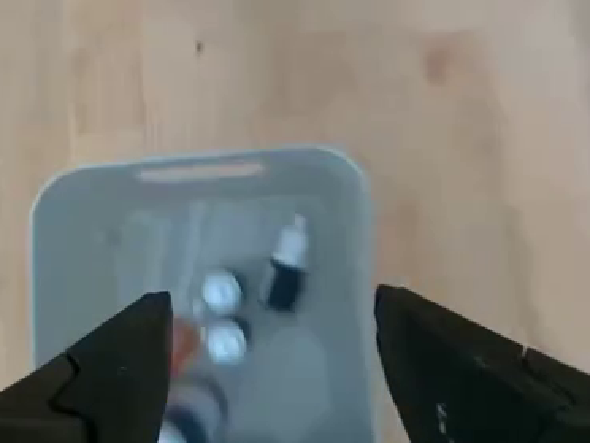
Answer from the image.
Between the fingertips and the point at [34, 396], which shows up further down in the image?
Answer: The point at [34, 396] is further down in the image.
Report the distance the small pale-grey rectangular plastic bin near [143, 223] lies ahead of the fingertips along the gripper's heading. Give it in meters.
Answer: The small pale-grey rectangular plastic bin: 0.169 metres.
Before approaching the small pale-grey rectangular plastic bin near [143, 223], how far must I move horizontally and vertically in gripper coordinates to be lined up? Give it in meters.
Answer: You'd move 0.055 metres to the left and 0.047 metres down.
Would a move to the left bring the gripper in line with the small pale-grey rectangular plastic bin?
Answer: yep
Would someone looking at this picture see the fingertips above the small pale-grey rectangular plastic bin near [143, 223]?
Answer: Nope.
